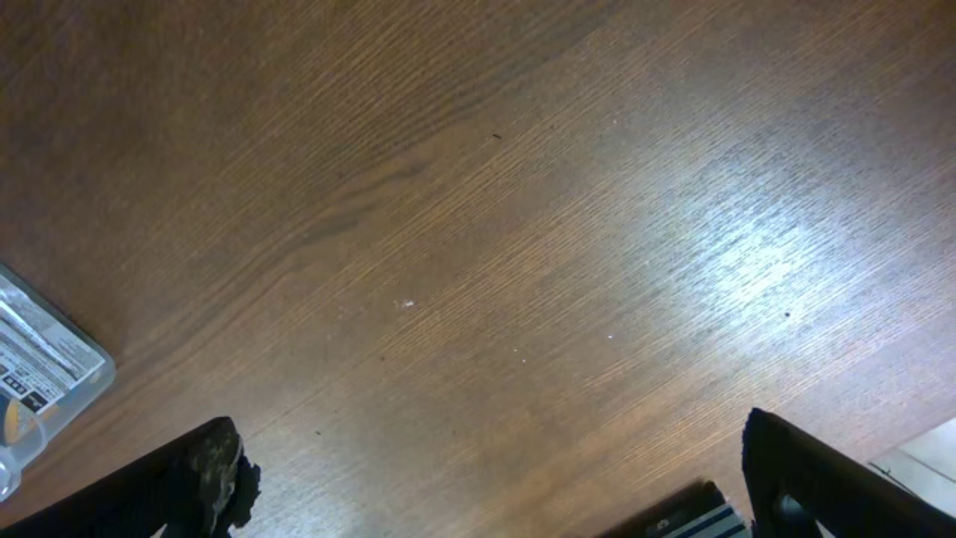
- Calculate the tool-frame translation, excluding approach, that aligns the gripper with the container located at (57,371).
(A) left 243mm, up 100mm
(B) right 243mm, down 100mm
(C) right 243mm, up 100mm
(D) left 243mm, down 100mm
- (D) left 243mm, down 100mm
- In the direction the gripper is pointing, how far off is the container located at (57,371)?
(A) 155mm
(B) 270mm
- (A) 155mm
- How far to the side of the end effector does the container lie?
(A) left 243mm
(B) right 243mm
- (A) left 243mm
